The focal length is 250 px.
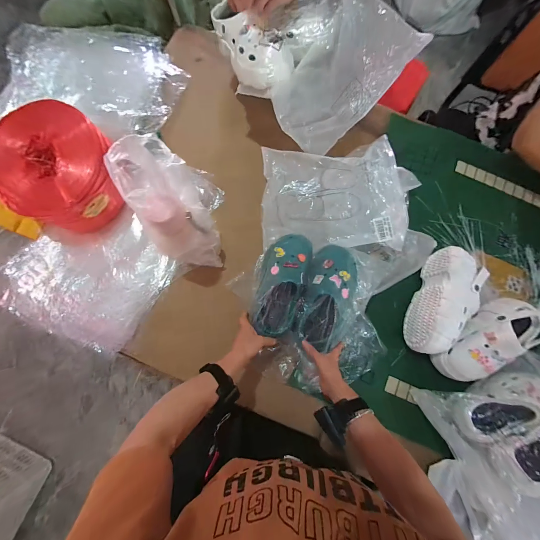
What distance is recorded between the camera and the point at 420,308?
2.017 feet

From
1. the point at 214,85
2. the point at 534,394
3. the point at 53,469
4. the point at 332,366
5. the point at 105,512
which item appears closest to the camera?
the point at 105,512

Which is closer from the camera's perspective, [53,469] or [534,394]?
[534,394]

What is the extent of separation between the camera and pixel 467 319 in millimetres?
576

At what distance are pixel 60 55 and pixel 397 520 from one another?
118.0 cm

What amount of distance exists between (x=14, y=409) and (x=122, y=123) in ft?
4.600

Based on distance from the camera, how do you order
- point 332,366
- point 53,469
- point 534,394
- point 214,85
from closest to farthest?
1. point 332,366
2. point 534,394
3. point 214,85
4. point 53,469

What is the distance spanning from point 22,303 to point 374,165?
0.931 meters

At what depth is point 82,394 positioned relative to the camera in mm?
1219

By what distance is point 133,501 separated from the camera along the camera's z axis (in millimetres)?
215

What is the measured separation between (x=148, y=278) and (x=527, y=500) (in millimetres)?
900

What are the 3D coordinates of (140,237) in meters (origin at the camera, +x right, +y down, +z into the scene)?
(-0.328, -0.083, 0.629)

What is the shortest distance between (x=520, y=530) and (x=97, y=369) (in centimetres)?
155.7

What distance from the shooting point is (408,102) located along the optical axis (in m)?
1.146

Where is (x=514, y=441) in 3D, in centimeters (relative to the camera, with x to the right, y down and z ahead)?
(50.5, 35.5, 51.1)

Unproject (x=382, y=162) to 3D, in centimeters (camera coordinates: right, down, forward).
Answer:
(29.3, -28.1, 64.8)

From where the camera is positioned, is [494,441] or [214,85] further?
[214,85]

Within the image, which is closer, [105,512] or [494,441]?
[105,512]

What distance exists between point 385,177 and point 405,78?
2.807 feet

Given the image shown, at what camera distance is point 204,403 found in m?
0.389

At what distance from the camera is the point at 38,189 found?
0.565 meters

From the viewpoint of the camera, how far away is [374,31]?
48.9 cm

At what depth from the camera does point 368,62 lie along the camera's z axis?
1.670 feet
